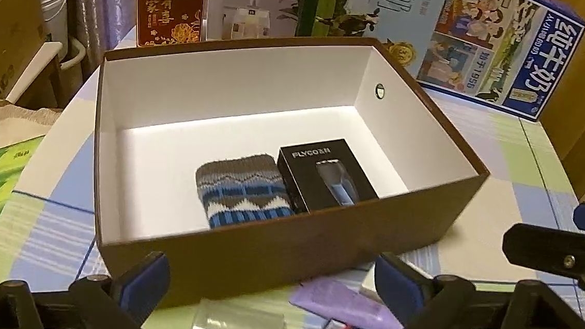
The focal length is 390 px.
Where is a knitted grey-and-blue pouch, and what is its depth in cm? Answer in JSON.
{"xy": [244, 193], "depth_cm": 38.4}
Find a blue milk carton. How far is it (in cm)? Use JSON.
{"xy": [505, 38], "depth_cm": 52.4}
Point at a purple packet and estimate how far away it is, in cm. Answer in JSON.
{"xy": [345, 302], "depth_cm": 33.0}
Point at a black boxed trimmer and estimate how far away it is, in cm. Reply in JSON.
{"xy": [327, 178], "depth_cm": 38.9}
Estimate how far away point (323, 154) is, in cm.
41.3
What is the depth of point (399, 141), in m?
0.460
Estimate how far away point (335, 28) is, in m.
0.528
